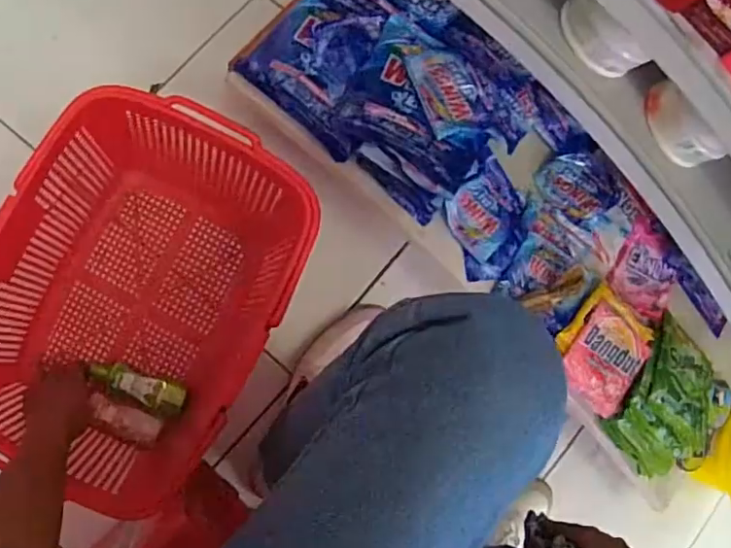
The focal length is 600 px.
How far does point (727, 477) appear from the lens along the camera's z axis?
810 mm

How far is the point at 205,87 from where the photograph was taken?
0.784 m

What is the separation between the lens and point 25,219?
1.807 feet

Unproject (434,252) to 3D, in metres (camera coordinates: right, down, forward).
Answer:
(0.087, -0.028, 0.756)

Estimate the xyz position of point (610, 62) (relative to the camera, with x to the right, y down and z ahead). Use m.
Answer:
(0.226, -0.184, 0.474)

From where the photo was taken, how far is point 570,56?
49.7 cm

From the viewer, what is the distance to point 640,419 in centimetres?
73.7

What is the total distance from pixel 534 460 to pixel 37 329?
0.647 meters

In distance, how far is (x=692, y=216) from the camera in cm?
51.6

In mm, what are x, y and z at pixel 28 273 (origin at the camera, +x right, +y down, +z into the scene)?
(-388, -6, 619)

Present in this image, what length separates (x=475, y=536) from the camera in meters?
0.318

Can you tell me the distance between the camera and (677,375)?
745 mm

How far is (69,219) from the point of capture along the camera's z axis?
2.150 feet
